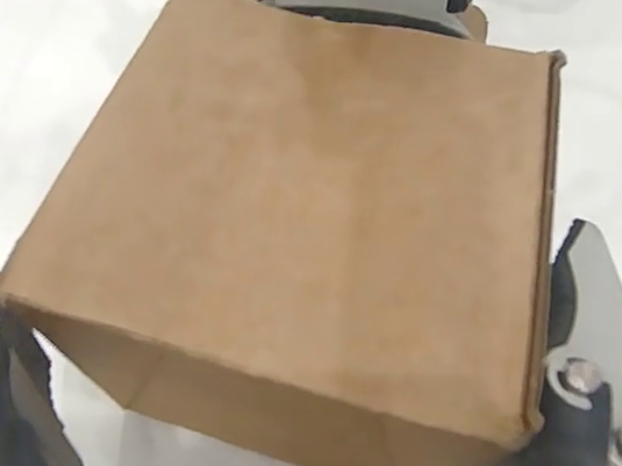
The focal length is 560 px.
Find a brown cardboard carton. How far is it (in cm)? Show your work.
Pixel: (290, 241)
Edges: (73, 153), (544, 294)
Size in the image = √((544 − 73)² + (294 − 153)²) = 492 px
Actual size ≈ 8.4 cm
Distance from the camera = focal length × actual size / size in the image = 560 × 8.4 / 492 = 9.6 cm
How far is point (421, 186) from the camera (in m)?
0.10
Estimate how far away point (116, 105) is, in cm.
10.7
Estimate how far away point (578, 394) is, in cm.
8.0
